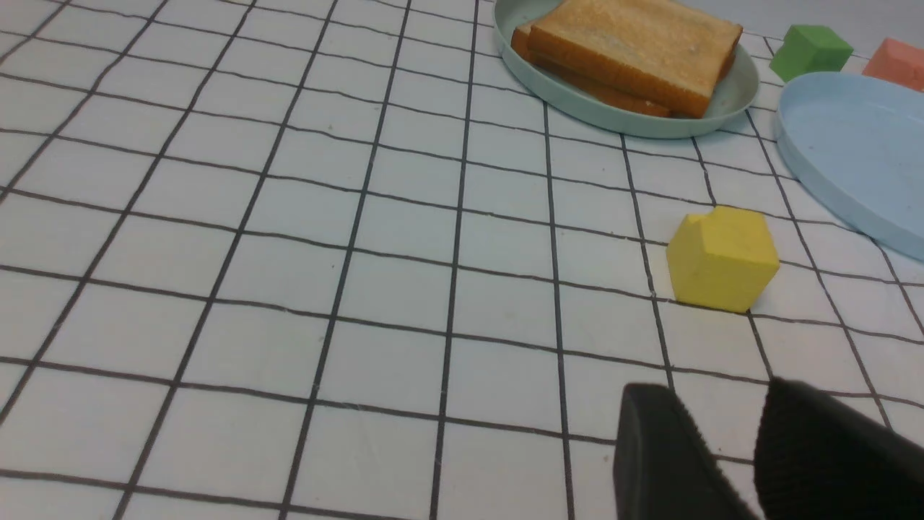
(1) I'm about to grab the yellow block at (722, 261). How wide is it in centimeters? No need to be exact. Return JSON.
Solution: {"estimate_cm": 5}
(2) Camera distance of the yellow block at (722, 261) in centimeters? No need to be exact. Return JSON.
Solution: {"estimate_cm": 29}
